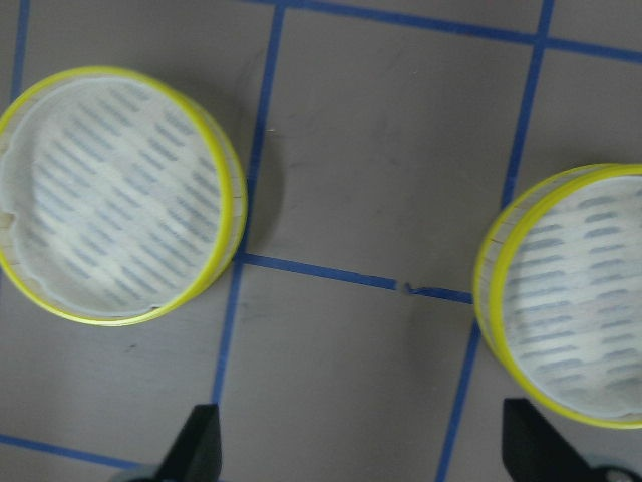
Input: What depth would a depth sensor at the camera report for the spot at x=561, y=139? Use a full sentence.
Output: Measured from the camera, the spot at x=561, y=139 is 42.4 centimetres away.
Input: How distant is the spot at x=187, y=278 from the spot at x=431, y=160? Use a full sentence.
Output: The direct distance between the spot at x=431, y=160 and the spot at x=187, y=278 works out to 25.1 centimetres.
Input: distance from camera to the spot at x=319, y=92? Use a full sentence.
Output: The distance from the camera to the spot at x=319, y=92 is 42.9 centimetres.
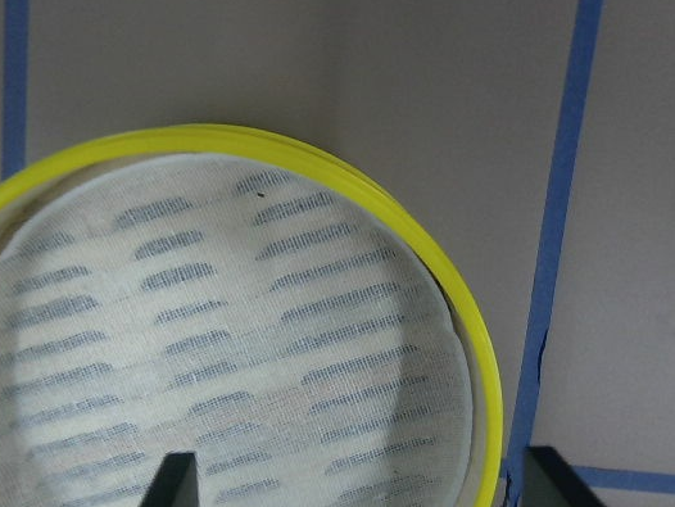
Input: What depth would a depth sensor at the camera report for the spot at x=209, y=152? Use a full sentence.
Output: Measured from the camera, the spot at x=209, y=152 is 20.5 centimetres away.
Input: How distant is the spot at x=383, y=66 from the spot at x=665, y=338? Use a full sentence.
Output: The direct distance between the spot at x=665, y=338 and the spot at x=383, y=66 works out to 17.6 centimetres.
Input: distance from camera to the spot at x=665, y=338? Use a full sentence.
Output: The distance from the camera to the spot at x=665, y=338 is 27.3 centimetres.
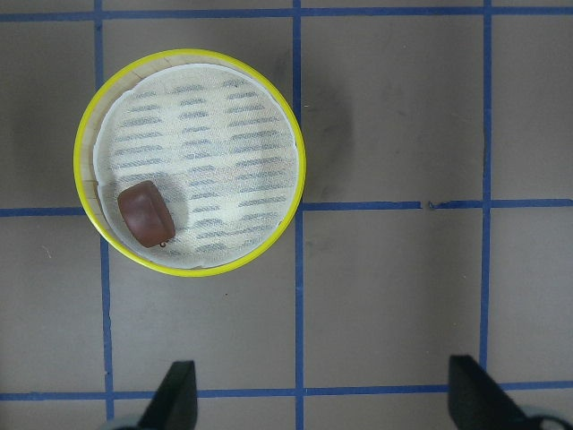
Input: What depth would a depth sensor at the camera report for the spot at x=53, y=70? Use a full sentence.
Output: Measured from the camera, the spot at x=53, y=70 is 50.4 centimetres away.
Input: How distant is the spot at x=56, y=80 from the spot at x=545, y=289? Use a full sentence.
Output: The direct distance between the spot at x=545, y=289 and the spot at x=56, y=80 works out to 66.9 centimetres.
Input: distance from camera to the spot at x=224, y=244? Use a full sentence.
Output: The distance from the camera to the spot at x=224, y=244 is 43.1 centimetres.
